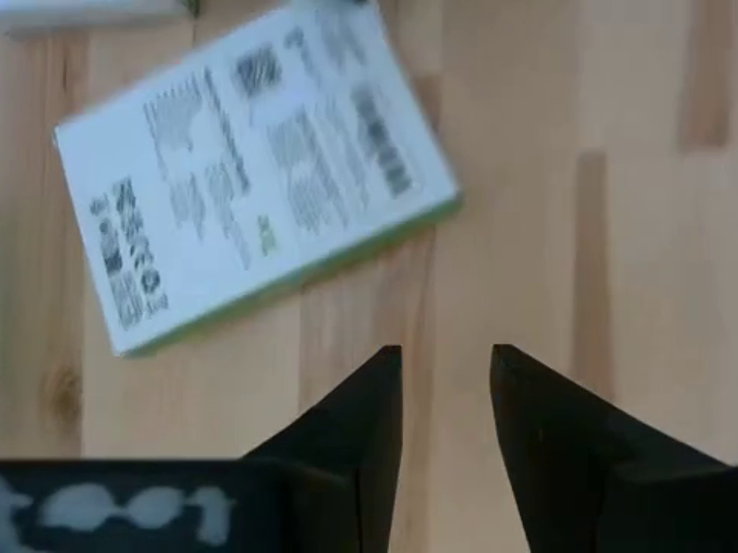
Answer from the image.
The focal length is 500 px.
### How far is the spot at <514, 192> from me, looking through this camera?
It's about 0.155 metres away.

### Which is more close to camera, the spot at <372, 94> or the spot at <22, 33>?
That would be the spot at <372, 94>.

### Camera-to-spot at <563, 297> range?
Somewhere near 0.151 metres.

